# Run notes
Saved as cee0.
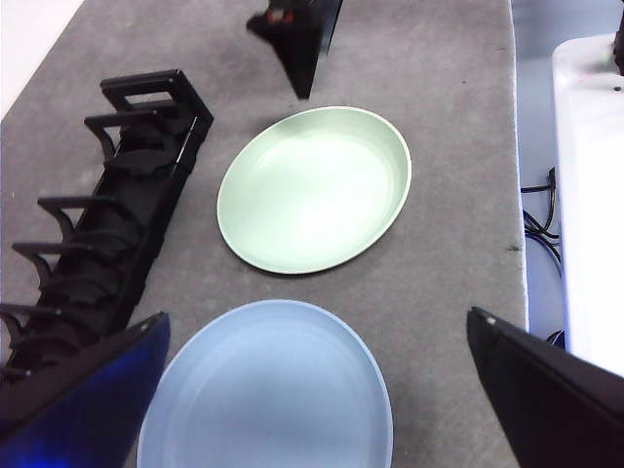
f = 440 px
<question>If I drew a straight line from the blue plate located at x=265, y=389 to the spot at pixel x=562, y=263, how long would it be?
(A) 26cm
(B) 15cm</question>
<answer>(A)</answer>
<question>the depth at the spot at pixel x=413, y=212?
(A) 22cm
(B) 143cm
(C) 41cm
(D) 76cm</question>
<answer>(C)</answer>
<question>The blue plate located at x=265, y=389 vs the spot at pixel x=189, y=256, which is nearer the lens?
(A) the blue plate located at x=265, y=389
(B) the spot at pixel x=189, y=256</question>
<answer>(A)</answer>
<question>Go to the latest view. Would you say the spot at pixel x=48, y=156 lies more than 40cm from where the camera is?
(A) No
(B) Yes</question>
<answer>(B)</answer>
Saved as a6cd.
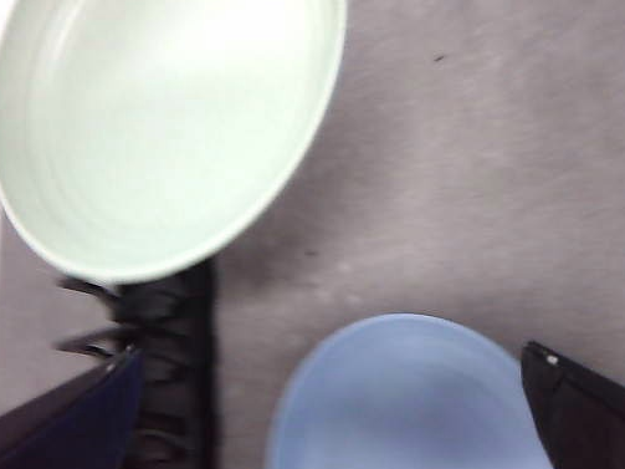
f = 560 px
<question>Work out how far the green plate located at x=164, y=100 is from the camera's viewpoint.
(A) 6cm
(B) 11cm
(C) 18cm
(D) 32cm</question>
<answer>(D)</answer>
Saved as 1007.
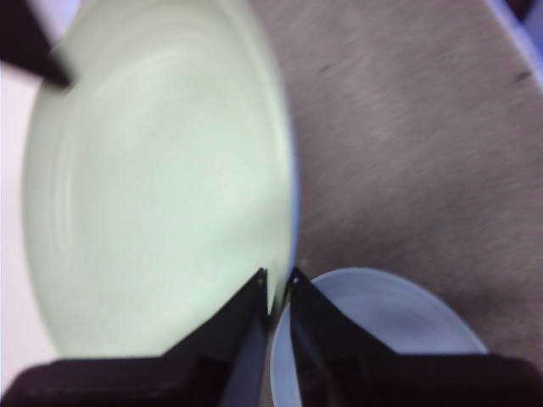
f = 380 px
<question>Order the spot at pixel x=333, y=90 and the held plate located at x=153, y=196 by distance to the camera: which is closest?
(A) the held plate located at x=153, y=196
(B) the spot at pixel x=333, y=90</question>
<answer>(A)</answer>
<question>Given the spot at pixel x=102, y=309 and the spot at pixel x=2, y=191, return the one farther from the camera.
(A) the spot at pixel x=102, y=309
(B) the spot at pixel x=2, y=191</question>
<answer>(B)</answer>
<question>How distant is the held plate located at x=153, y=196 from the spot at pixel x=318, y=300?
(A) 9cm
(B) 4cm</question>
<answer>(A)</answer>
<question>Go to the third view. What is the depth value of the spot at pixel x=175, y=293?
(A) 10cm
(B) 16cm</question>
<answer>(B)</answer>
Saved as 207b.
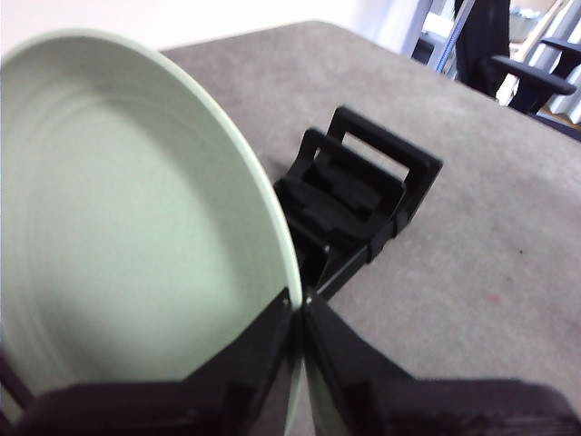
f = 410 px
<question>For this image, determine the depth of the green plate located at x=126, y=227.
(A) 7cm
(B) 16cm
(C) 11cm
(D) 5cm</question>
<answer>(B)</answer>
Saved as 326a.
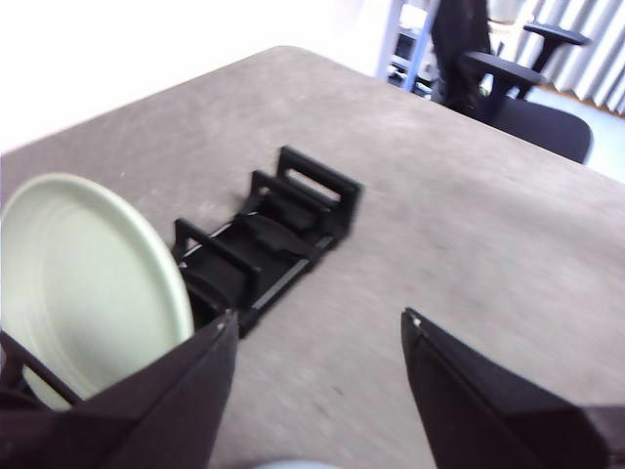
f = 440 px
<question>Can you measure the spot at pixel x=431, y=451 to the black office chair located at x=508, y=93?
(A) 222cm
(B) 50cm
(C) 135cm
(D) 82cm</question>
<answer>(C)</answer>
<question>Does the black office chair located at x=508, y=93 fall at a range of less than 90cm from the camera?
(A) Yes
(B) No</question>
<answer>(B)</answer>
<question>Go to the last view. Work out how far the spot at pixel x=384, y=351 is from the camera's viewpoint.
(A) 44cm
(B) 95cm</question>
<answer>(A)</answer>
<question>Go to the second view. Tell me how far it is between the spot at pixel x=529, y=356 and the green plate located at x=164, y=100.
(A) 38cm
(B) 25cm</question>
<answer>(B)</answer>
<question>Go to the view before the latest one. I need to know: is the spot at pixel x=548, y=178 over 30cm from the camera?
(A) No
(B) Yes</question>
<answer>(B)</answer>
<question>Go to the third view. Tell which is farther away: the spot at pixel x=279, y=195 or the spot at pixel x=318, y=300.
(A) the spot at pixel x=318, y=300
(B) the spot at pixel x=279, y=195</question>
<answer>(B)</answer>
